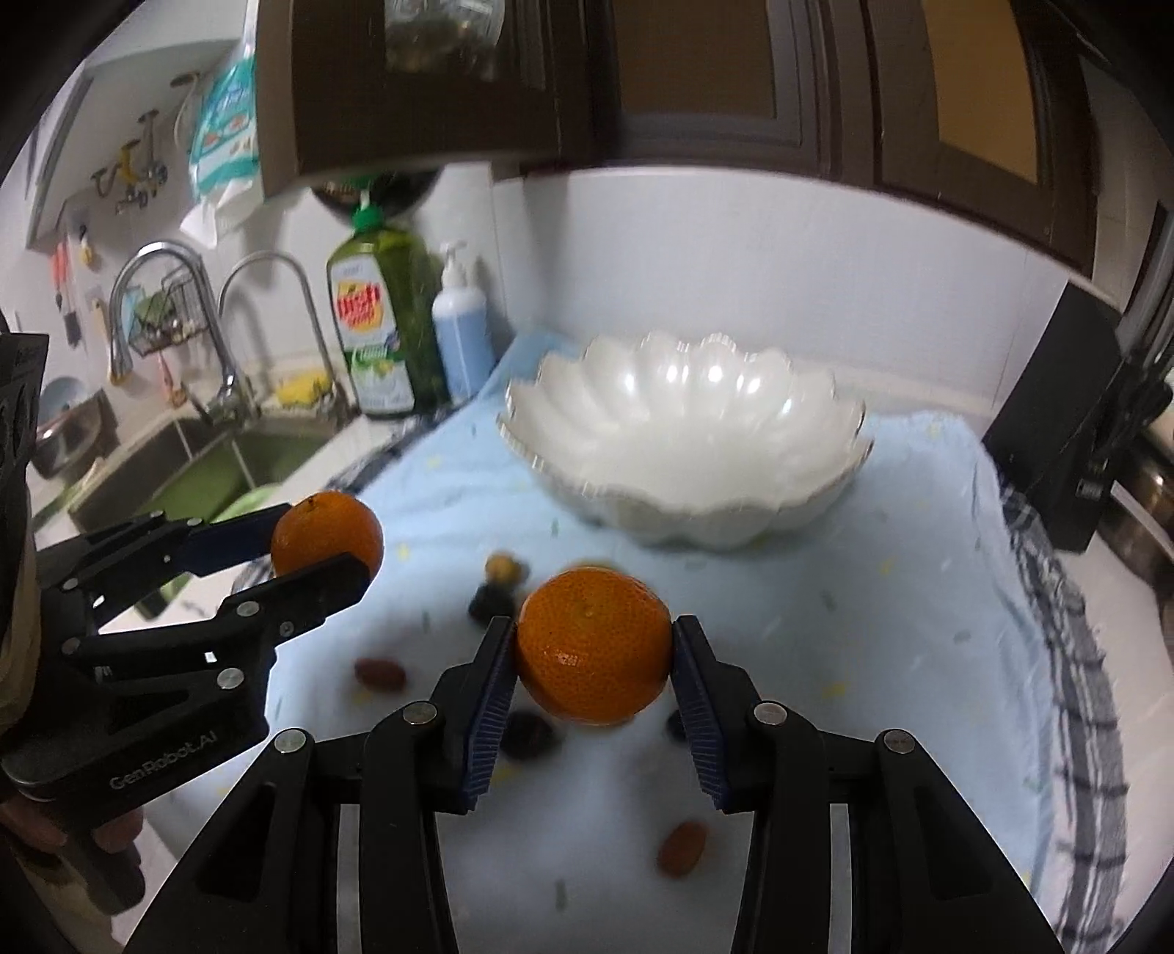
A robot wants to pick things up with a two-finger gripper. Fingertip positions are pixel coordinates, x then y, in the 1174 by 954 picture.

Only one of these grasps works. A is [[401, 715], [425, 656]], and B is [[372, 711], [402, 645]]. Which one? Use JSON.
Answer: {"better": "B", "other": "slips"}

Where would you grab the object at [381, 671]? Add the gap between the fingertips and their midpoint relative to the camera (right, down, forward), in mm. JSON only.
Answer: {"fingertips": [[373, 702], [388, 651]], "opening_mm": 35, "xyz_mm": [-122, 98, 227]}

